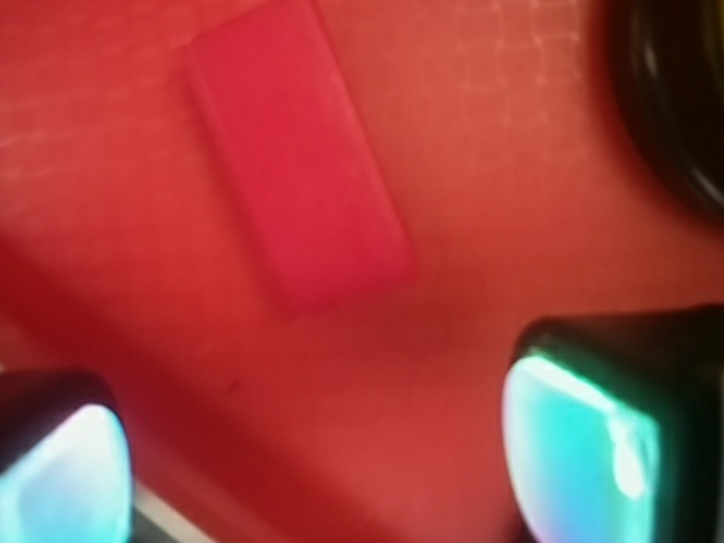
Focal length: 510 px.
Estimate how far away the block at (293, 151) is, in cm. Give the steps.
True size ≈ 6.0 cm
Opposite edges: (240, 16), (352, 302)
Size in pixels = √((352 − 240)² + (302 − 16)²) = 307 px
Distance = focal length × true size / size in pixels = 510 × 6.0 / 307 = 10.0 cm
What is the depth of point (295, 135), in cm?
10.0
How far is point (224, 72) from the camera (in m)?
0.099
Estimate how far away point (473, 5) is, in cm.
10.9
